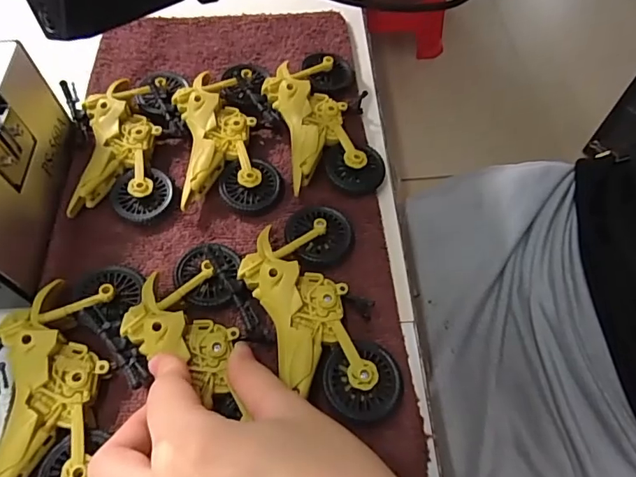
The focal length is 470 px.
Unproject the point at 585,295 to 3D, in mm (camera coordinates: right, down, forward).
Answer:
(201, 43, 350)

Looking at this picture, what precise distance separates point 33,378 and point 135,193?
11.1 centimetres

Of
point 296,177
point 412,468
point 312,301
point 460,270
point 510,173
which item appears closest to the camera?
point 412,468

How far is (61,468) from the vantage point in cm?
20.1

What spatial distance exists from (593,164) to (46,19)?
455 mm

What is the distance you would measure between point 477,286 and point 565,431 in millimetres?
127

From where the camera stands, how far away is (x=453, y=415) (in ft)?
1.176

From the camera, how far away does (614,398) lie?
0.337 meters

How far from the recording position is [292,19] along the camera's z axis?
0.364 m

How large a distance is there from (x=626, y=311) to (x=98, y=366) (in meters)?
0.371

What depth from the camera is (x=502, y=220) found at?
42.8cm

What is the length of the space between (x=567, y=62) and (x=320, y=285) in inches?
48.68

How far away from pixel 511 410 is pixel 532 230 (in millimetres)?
156

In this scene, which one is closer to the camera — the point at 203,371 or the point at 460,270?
the point at 203,371

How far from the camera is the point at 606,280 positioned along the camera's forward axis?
0.368m

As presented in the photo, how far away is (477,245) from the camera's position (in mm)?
421

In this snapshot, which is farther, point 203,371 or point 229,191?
point 229,191

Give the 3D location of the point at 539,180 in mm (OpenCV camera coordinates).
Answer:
(215, -56, 452)

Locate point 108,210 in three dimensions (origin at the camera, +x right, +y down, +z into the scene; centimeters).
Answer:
(-12.7, -1.7, 28.4)

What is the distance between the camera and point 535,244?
0.401 meters

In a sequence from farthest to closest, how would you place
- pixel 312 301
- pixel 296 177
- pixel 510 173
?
pixel 510 173, pixel 296 177, pixel 312 301

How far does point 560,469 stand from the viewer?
352 millimetres
